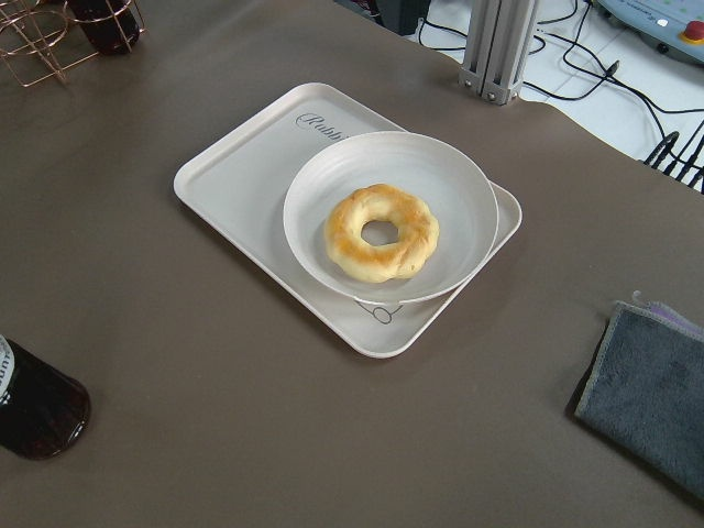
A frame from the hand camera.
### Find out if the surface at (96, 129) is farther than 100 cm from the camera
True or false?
false

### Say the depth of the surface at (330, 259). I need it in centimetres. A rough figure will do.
47 cm

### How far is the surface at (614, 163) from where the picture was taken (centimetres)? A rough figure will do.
53 cm

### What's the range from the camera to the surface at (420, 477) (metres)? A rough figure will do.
0.37 m

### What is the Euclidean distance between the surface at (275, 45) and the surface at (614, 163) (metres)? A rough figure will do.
0.43 m

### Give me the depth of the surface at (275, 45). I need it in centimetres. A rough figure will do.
66 cm

